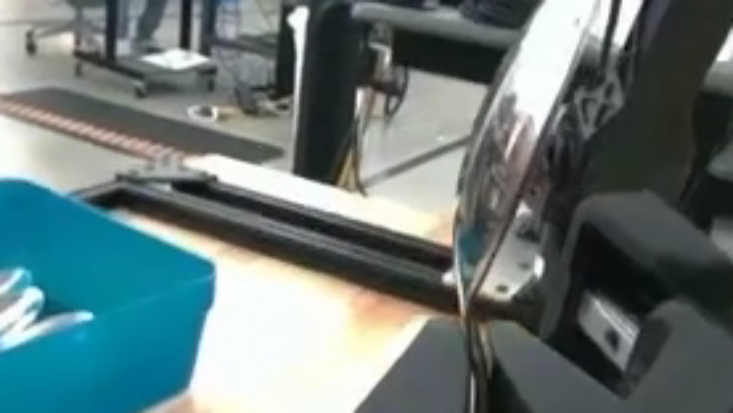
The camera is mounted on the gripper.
From the viewpoint of this photo, point column 353, row 353 is fifty-two centimetres away.
Of point column 628, row 377 and point column 411, row 239, the camera is closer to point column 628, row 377.
Seen from the camera, of point column 586, row 305 and point column 329, row 1 the further one is point column 329, row 1.
Taking depth into account, point column 628, row 377 and point column 715, row 295 are three centimetres apart.
The camera is separated from point column 715, row 295 by nineteen centimetres.
The straight-line distance between point column 721, row 297 and point column 329, row 1 is one hundred seventy-seven centimetres.
Point column 721, row 297 lies at roughly nineteen centimetres from the camera.
Measured point to point, point column 586, row 305 and point column 353, row 353 are thirty-two centimetres apart.
